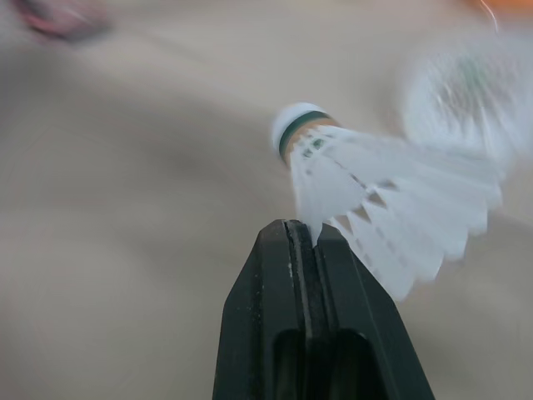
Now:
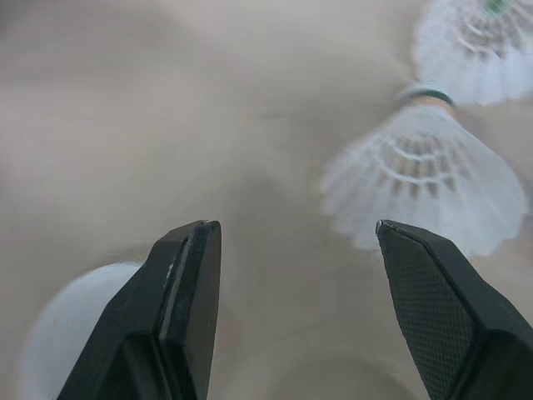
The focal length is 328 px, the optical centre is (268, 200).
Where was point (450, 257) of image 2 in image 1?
on the gripper
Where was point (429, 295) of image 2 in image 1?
on the gripper
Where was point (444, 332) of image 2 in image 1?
on the gripper
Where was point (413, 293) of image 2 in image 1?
on the gripper
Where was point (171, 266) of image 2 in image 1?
on the gripper
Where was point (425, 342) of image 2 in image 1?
on the gripper
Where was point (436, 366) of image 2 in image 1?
on the gripper
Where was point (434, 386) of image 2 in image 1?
on the gripper
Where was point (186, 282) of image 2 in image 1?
on the gripper
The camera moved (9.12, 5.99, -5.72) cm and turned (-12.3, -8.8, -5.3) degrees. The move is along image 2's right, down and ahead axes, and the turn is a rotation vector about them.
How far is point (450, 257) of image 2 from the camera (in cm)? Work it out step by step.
Match in image 1: it moves with the camera, so can't triangulate
Depth ≈ 7.1 cm
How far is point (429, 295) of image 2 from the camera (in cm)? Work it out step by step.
Match in image 1: it moves with the camera, so can't triangulate
Depth ≈ 7.1 cm
